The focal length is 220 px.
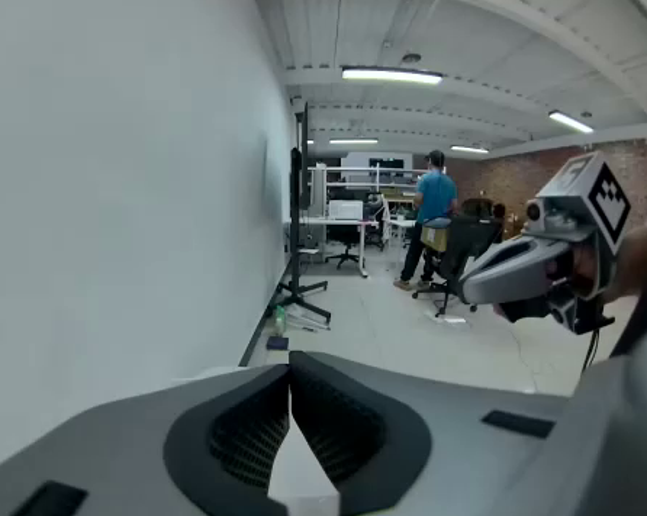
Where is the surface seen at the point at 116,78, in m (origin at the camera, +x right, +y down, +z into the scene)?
(-0.460, -0.424, 0.276)

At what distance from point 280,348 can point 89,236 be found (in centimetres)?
145.4

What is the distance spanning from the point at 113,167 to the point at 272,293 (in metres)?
1.92

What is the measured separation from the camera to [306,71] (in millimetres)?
2500

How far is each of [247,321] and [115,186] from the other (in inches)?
46.82

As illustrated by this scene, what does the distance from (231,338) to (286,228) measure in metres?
2.10

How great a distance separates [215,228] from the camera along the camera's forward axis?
2.935 ft

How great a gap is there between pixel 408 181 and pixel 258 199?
13.533ft

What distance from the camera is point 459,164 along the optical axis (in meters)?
5.11

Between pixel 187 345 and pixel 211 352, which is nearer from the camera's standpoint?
pixel 187 345

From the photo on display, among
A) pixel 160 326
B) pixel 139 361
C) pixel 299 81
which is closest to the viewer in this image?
pixel 139 361

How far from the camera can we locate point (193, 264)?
2.393 ft

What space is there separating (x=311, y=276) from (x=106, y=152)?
2.87 metres

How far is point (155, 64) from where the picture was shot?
1.249ft

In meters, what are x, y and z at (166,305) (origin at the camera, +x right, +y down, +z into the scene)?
(-0.482, 0.153, 0.565)

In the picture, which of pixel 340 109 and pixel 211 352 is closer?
pixel 211 352

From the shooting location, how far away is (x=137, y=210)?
431 millimetres

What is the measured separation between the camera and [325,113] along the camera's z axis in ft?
13.01

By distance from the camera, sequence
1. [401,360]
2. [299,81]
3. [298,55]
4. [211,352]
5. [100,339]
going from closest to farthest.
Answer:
[100,339] → [211,352] → [401,360] → [298,55] → [299,81]

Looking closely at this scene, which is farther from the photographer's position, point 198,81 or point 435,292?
point 435,292

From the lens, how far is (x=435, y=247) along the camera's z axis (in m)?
2.09

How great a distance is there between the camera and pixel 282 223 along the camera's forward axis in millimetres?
2652

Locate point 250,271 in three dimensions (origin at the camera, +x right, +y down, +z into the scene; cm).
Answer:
(-50.3, 9.8, 145.1)
